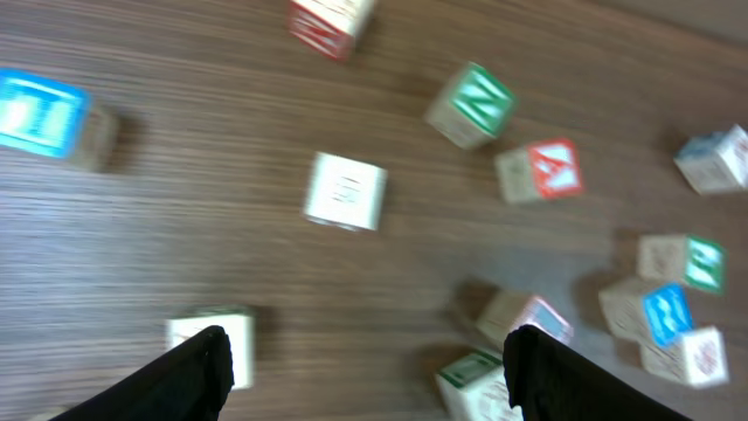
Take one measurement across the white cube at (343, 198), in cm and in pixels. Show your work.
True size ≈ 3.3 cm
Endpoints: (338, 227), (352, 159)
Size in pixels = √((352 - 338)² + (227 - 159)²) = 69 px
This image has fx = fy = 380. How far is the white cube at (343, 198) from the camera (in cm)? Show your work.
Distance from the camera = focal length · true size / size in pixels = 380 · 3.3 / 69 = 18.2 cm
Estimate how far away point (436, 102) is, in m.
0.231
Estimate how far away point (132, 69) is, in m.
0.188
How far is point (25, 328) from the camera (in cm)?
16.6
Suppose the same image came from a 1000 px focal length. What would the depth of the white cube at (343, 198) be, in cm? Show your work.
Distance from the camera = focal length · true size / size in pixels = 1000 · 3.3 / 69 = 47.8 cm
